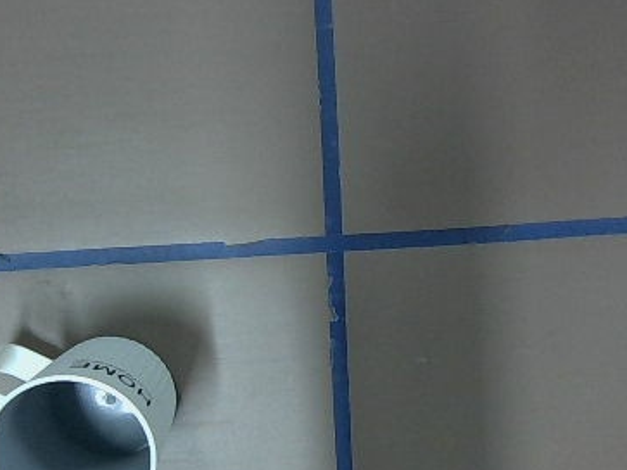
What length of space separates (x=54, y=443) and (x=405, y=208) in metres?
0.242

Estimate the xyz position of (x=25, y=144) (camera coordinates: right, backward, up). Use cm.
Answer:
(-16.3, -45.8, 5.1)

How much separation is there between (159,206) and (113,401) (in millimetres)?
120

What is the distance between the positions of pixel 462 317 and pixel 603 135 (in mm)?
132

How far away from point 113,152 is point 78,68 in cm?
4.9

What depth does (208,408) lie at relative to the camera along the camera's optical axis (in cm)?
47.8

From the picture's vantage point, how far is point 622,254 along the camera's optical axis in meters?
0.475

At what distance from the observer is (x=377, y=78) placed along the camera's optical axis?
461 mm

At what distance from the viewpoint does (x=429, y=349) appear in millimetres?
478

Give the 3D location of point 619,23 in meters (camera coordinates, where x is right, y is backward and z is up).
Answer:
(0.172, -0.461, 0.118)

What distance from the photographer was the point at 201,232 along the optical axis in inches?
18.37

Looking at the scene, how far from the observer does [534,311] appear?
1.565ft

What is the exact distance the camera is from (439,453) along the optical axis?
1.590ft

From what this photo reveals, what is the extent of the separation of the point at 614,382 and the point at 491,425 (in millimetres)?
79

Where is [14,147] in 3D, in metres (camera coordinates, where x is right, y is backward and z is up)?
(-0.169, -0.458, 0.049)

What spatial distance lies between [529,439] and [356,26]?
0.874ft

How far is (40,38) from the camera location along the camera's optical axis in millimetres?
452

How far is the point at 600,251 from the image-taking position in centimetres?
47.5
